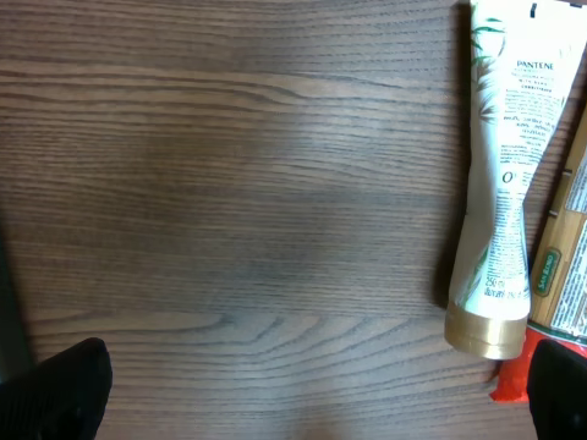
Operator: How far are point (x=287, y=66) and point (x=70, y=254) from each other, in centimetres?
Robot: 19.1 cm
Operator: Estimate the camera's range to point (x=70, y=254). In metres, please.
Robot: 0.274 m
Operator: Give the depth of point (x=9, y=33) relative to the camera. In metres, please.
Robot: 0.242 m
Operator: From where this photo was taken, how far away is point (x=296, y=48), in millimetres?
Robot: 242 mm
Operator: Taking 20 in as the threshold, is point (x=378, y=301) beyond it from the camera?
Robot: no
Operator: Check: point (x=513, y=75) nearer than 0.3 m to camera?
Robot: yes
